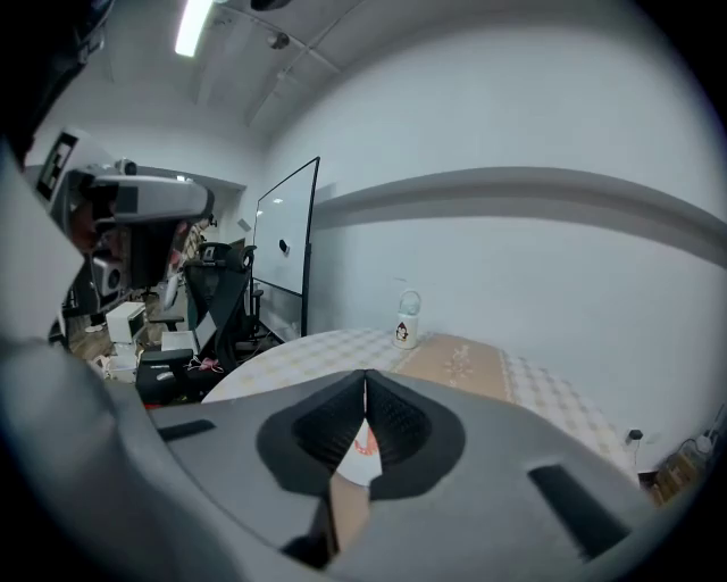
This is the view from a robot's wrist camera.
1. what depth is the point at (336, 140) at
Tell me briefly.
Looks like 102.7 cm.
2. Which one is more distant from the lens: the small white bottle at pixel (408, 318) or the whiteboard at pixel (283, 239)? Tell me briefly.
The whiteboard is farther.
3. Check: the point at (286, 160) nearer than 320 cm to camera? True or false?
True
4. Under 30 cm from the camera, the point at (367, 337)? True or false?
False
5. Which of the two, the point at (250, 387) or the point at (470, 371), is further from the camera? Tell me briefly.
the point at (470, 371)
